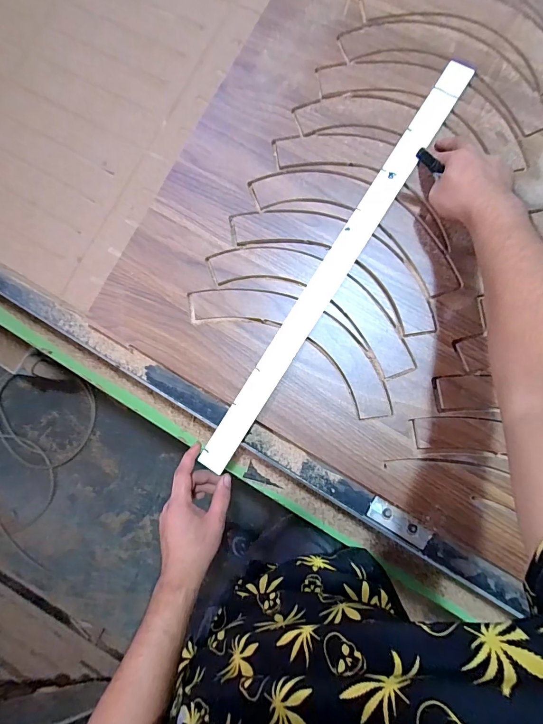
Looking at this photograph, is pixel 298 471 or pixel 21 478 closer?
pixel 298 471

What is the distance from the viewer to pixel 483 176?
0.427 m

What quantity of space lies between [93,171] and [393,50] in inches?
21.22

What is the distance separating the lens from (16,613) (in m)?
1.540

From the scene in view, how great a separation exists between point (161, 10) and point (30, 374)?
1105mm

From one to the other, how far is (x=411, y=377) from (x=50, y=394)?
62.18 inches

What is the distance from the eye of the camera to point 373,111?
559mm

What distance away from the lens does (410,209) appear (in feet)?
1.777

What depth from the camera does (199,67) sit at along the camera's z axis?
2.019 feet

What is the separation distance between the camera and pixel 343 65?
57.2 cm

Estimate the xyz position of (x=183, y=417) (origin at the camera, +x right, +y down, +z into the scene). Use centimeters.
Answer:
(-17.4, 11.1, 71.1)

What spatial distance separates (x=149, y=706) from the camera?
1.216 feet

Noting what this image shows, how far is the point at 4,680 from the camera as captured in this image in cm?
145.3

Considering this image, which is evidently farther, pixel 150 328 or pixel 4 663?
pixel 4 663

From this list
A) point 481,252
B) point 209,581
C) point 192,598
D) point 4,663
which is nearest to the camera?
point 481,252

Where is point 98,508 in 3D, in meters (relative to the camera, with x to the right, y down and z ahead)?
(-0.733, 0.621, 1.513)

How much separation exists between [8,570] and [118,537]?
21.00 inches

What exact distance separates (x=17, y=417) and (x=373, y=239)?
1.693 metres

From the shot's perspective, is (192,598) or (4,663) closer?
(192,598)

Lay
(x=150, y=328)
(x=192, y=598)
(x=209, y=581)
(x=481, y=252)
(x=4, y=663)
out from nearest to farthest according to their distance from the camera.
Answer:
(x=481, y=252) < (x=192, y=598) < (x=150, y=328) < (x=209, y=581) < (x=4, y=663)

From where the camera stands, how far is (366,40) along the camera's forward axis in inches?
22.33

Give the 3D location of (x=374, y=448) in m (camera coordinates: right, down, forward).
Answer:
(0.150, 0.125, 0.519)

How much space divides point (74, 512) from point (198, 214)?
147.1 cm
